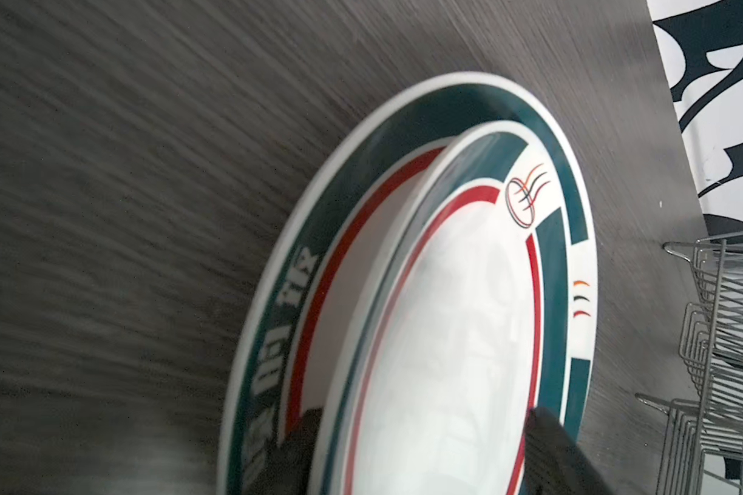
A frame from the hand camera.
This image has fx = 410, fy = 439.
State the lateral offset of the teal-banded plate near 496,355 with respect to the gripper tips. In cm, please. To line the gripper up with the teal-banded plate near 496,355, it needs to move 3.2 centimeters right.
How far off is the teal-banded plate near 496,355 from whoever took this picture in cm? The camera's distance to the teal-banded plate near 496,355 comes out to 17.2 centimeters.
